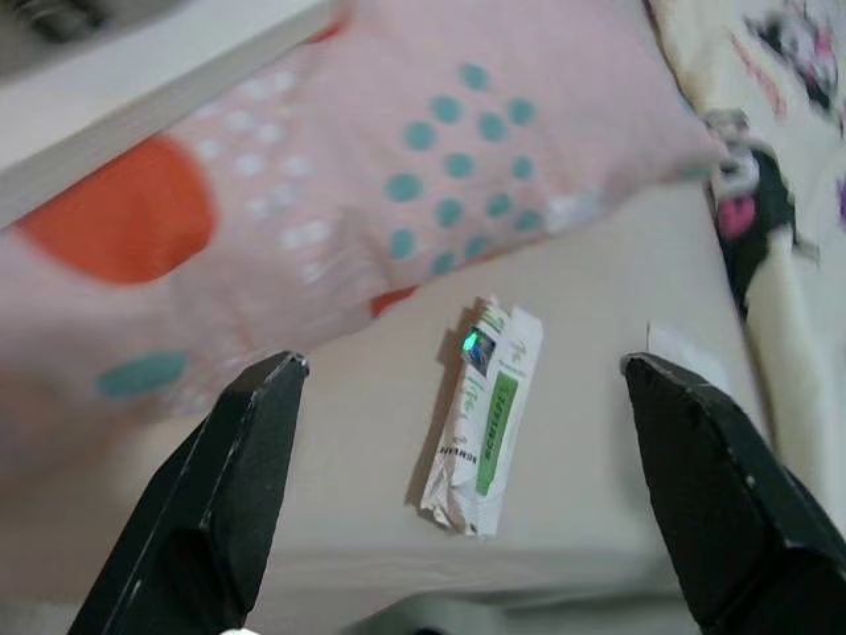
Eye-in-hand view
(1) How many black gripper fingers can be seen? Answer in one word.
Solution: Two
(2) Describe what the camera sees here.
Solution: A small crumpled white and green wrapper lies on a pale surface between two black gripper fingers. Behind it is a pink patterned fabric with teal dots and an orange-red shape, with a white edge across the upper left. On the right is a cream fabric printed with cartoon-like figures.
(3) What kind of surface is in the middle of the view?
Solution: It is a plain, pale surface that looks off-white or beige.
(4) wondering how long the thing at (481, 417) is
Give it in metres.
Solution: 0.157 meters.
